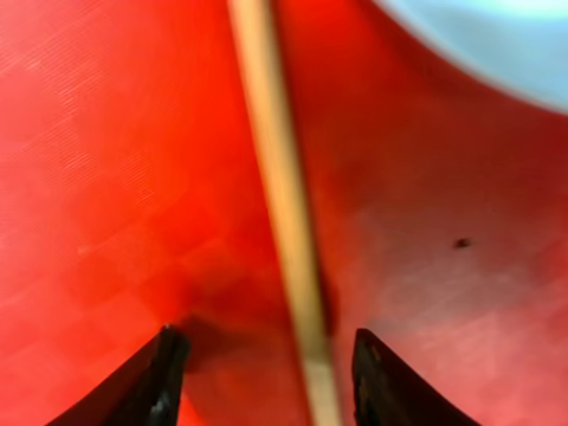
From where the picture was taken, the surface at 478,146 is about 91 mm away.
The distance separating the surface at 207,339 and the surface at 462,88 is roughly 84 mm.
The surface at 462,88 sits 85 mm from the camera.
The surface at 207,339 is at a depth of 96 mm.
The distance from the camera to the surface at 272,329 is 99 mm.
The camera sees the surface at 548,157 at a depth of 96 mm.
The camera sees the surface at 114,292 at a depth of 87 mm.
